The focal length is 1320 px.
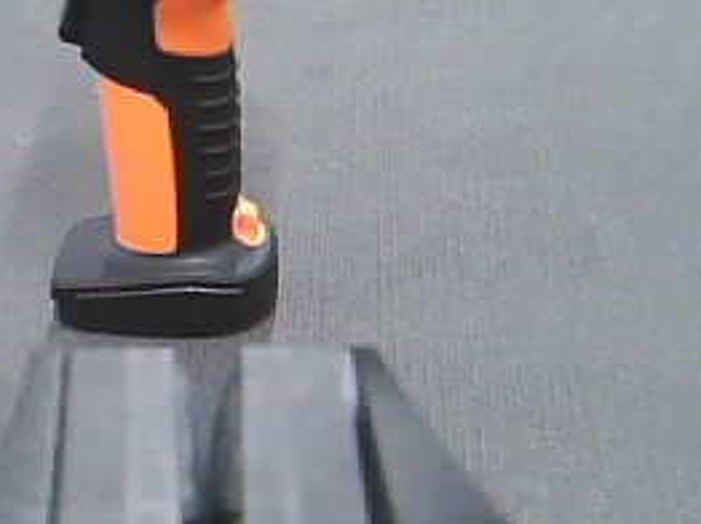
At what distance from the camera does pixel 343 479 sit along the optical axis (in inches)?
3.79

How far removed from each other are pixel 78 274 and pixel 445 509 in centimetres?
36.6

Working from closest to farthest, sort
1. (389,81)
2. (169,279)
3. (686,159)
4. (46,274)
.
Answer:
(169,279) < (46,274) < (686,159) < (389,81)

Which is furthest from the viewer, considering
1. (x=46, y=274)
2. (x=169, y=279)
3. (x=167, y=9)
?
(x=46, y=274)

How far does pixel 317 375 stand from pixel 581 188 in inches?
16.76

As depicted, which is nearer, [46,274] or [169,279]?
[169,279]

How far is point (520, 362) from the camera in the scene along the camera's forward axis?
17.43 inches

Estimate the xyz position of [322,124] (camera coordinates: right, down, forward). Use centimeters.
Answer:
(-1.1, -5.8, 56.4)

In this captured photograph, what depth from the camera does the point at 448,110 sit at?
0.571 m

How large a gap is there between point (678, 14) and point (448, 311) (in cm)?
24.9

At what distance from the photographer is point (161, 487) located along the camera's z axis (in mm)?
94

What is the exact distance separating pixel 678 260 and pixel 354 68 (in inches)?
7.23

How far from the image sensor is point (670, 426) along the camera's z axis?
42.2 cm

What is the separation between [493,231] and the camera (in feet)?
1.640

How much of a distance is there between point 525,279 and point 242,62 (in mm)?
197

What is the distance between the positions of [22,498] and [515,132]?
1.564ft

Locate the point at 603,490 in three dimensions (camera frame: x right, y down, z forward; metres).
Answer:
(0.071, 0.064, 0.401)

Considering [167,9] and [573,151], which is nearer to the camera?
[167,9]

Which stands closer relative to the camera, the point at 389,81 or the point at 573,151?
the point at 573,151

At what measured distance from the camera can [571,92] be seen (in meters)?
0.580

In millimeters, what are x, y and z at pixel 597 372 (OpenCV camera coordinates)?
(78, 34, 440)

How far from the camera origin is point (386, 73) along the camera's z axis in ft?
1.962

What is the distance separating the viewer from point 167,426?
0.099 metres
